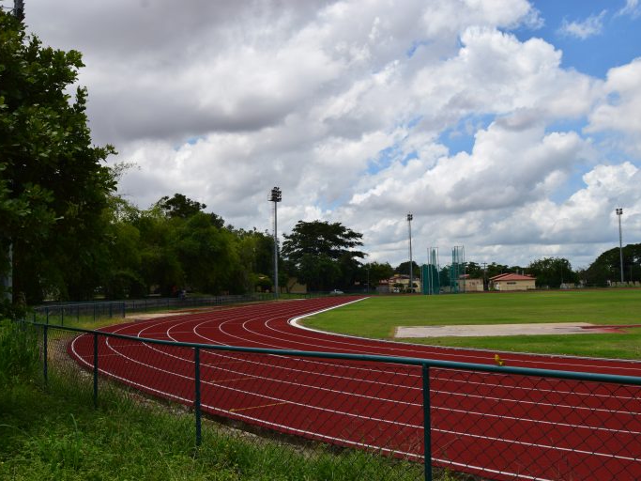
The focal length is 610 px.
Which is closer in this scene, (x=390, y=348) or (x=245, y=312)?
(x=390, y=348)

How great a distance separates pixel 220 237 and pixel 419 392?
48688mm

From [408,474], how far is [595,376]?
200 centimetres

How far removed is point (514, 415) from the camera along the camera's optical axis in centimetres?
841

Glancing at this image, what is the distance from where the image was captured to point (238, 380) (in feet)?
32.9

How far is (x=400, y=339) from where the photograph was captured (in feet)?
61.7

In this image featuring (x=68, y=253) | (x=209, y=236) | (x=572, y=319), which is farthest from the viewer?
(x=209, y=236)

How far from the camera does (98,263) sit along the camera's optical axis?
950 centimetres

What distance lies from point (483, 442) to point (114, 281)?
46804mm

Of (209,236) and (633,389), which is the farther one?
(209,236)

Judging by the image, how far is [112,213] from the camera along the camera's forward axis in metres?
46.2

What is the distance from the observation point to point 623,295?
5735cm

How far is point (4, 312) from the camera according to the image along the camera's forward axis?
692 centimetres

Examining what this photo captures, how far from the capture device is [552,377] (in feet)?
12.0

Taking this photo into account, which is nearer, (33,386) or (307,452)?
(307,452)

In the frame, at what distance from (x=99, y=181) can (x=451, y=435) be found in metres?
5.46

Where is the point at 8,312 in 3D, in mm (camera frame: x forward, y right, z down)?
(7038, -3612, 833)

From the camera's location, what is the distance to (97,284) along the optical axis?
48.1m

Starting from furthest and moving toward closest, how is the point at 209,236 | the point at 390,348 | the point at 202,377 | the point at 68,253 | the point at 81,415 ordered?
the point at 209,236, the point at 390,348, the point at 202,377, the point at 68,253, the point at 81,415

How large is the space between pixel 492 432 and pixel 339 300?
59.4 m

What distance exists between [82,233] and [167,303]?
38.0 metres

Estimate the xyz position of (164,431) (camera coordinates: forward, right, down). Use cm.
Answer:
(622, -160, 196)

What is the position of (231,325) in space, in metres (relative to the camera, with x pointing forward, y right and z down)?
(28.19, -4.14, 3.94)
